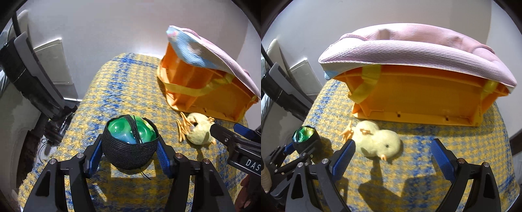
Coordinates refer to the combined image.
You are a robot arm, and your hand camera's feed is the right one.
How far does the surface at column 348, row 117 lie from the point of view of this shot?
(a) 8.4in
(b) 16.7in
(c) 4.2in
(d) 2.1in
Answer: a
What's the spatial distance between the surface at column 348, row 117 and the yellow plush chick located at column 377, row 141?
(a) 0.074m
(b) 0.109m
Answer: b
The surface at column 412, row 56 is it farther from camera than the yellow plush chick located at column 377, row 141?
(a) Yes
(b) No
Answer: b
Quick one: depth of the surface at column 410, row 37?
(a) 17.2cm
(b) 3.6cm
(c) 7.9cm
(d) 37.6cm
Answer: a
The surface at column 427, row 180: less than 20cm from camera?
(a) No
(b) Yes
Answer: b
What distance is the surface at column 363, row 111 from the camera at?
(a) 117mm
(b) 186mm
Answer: b
